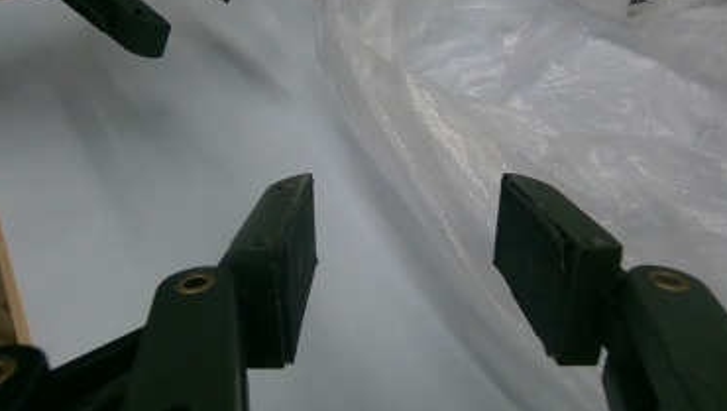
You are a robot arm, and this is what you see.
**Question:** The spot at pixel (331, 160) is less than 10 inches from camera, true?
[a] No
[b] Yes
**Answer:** [b] Yes

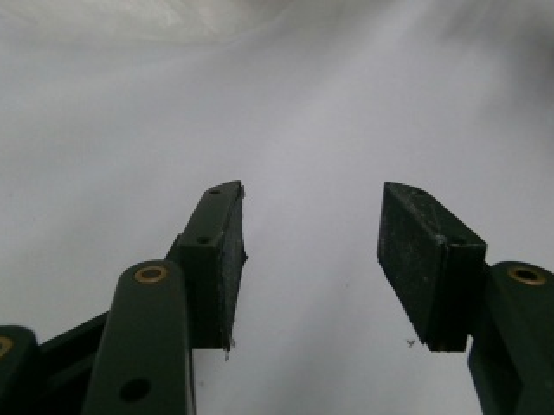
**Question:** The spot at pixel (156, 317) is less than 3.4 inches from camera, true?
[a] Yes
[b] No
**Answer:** [a] Yes

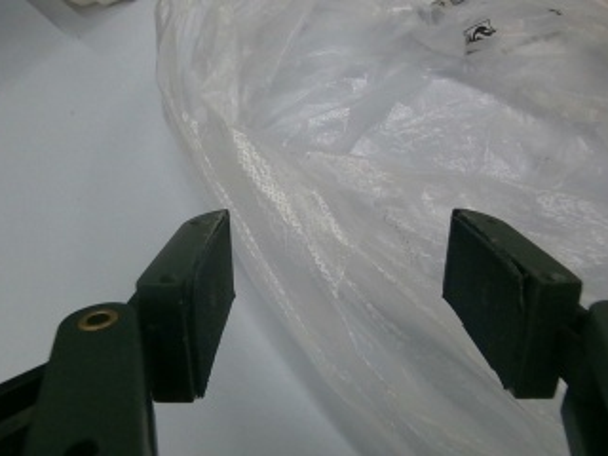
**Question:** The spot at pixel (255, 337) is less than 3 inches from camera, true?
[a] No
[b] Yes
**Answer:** [a] No

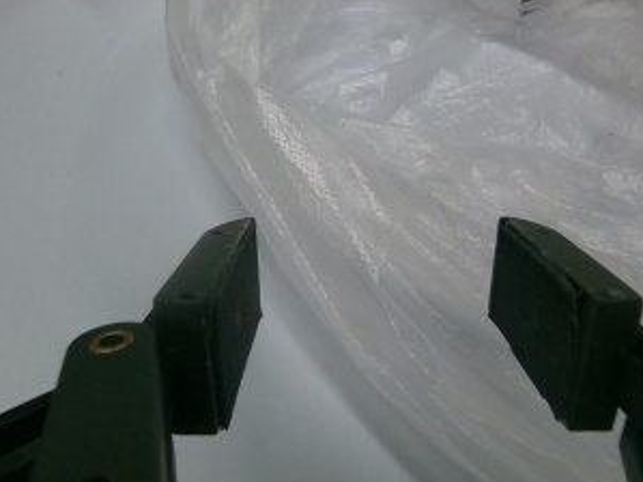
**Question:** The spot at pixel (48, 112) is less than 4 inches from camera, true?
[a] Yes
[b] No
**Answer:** [b] No

